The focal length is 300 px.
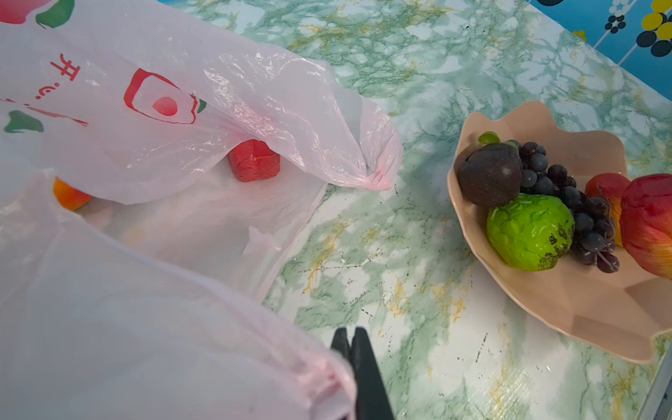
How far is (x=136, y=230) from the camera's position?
0.29 metres

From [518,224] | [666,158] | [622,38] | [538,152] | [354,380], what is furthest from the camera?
[622,38]

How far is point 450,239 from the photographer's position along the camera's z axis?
1.068 feet

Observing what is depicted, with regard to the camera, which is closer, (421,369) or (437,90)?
(421,369)

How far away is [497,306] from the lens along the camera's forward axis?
30.1cm

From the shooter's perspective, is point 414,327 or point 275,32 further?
point 275,32

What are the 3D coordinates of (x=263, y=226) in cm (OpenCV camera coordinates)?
(-7.1, 1.3, 30.7)

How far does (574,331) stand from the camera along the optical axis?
24.7cm

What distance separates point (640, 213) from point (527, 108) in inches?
7.12

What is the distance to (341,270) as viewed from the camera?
0.30 metres

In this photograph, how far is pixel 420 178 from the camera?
353 mm

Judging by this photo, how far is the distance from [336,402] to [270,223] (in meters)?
0.25

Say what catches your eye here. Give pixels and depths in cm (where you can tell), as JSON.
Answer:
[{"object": "orange mango", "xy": [70, 196]}, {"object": "red strawberry", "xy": [253, 160], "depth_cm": 29.4}]

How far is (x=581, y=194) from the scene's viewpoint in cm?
31.0

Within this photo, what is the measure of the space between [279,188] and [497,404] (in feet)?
0.88

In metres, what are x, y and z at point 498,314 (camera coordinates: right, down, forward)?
(0.159, 0.093, 0.298)

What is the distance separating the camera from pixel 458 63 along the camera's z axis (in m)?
0.46

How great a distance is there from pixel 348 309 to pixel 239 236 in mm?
123
